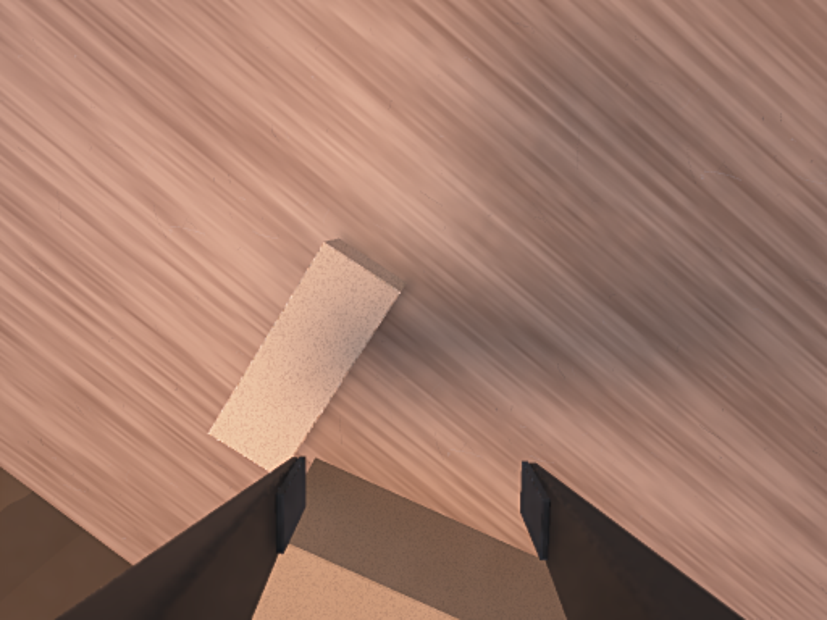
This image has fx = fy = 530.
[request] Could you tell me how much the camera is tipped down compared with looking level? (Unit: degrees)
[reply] 79 degrees
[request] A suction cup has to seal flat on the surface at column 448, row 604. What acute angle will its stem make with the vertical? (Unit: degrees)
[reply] 89 degrees
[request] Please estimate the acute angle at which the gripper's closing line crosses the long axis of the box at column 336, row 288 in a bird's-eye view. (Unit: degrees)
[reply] 58 degrees
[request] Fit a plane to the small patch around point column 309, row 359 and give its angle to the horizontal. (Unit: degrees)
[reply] 0 degrees
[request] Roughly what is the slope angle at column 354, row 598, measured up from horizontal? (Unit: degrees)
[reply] 0 degrees
